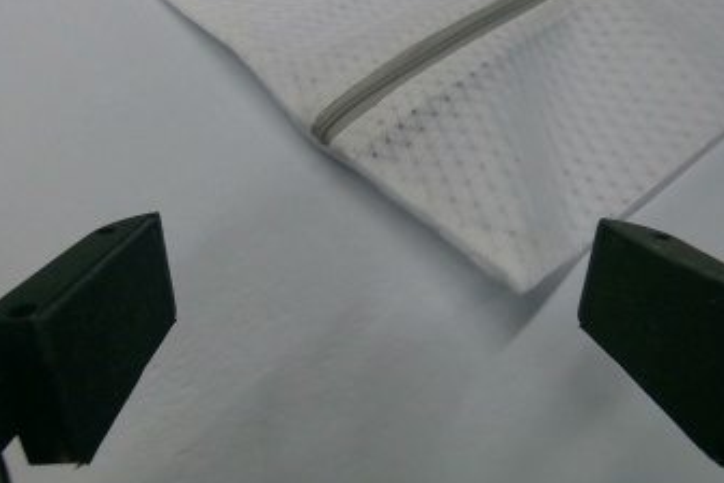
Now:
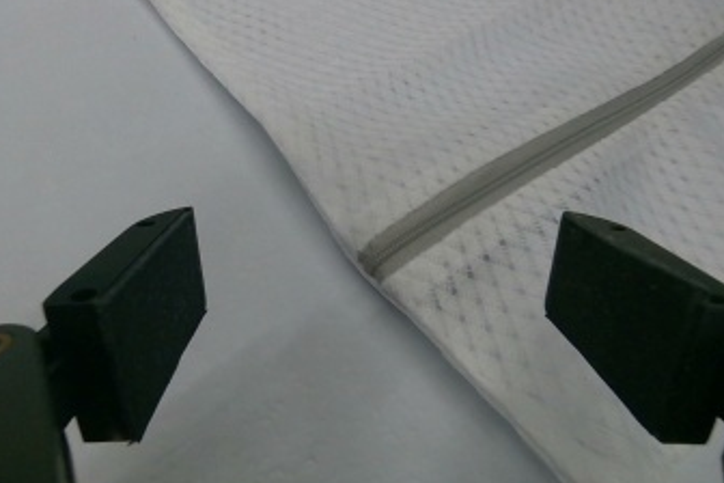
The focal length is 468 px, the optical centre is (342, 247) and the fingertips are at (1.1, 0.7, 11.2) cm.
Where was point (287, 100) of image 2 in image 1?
[252, 26]
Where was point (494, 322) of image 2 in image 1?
[420, 157]
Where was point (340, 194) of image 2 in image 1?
[294, 86]
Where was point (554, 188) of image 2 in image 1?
[475, 52]
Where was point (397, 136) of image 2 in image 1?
[342, 37]
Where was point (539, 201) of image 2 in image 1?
[461, 63]
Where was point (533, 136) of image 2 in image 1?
[460, 18]
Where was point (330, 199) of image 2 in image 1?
[286, 91]
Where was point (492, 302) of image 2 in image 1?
[419, 143]
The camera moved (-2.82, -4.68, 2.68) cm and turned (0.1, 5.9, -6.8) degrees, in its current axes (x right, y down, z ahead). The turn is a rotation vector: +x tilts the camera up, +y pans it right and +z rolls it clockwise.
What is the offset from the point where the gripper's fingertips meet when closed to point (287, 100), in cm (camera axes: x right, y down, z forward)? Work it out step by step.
In image 1: (252, 26)
Lens distortion: small
Corrected for the turn = (252, 26) rotated by (-0.1, -5.9, 6.8) degrees = (229, 10)
Disparity in y = 10 - 100 = -90 px
Pixels from centre = 10 - 247 = -237 px
Depth = (focal length · move down - pixels from centre · move ahead) / disparity = (468 · (-4.68) - (-237) · 2.68) / (-90) = (-2190.24 - (-635.16)) / (-90) = -1555.08 / (-90) = 17.3 cm
Right of the camera = (x - centre x) · depth / focal length = (287 - 342) · 17.3 / 468 = -2.0 cm
Down from the camera = (y - centre y) · depth / focal length = (100 - 247) · 17.3 / 468 = -5.4 cm
From the fingertips = (right, down, depth) - fingertips = (-2.0, -5.4, 17.3) - (1.1, 0.7, 11.2) = (-3.1, -6.1, 6.1) cm
If I closed now, would that point be between the fingertips? no
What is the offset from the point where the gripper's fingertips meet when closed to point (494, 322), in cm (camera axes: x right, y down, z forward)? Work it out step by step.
In image 1: (420, 157)
Lens distortion: small
Corrected for the turn = (420, 157) rotated by (-0.1, -5.9, 6.8) degrees = (381, 166)
Disparity in y = 166 - 322 = -156 px
Pixels from centre = 166 - 247 = -81 px
Depth = (focal length · move down - pixels from centre · move ahead) / disparity = (468 · (-4.68) - (-81) · 2.68) / (-156) = (-2190.24 - (-217.08)) / (-156) = -1973.16 / (-156) = 12.6 cm
Right of the camera = (x - centre x) · depth / focal length = (494 - 342) · 12.6 / 468 = 4.1 cm
Down from the camera = (y - centre y) · depth / focal length = (322 - 247) · 12.6 / 468 = 2.0 cm
From the fingertips = (right, down, depth) - fingertips = (4.1, 2.0, 12.6) - (1.1, 0.7, 11.2) = (3.0, 1.3, 1.4) cm
If I closed now, would that point be between the fingertips? maybe
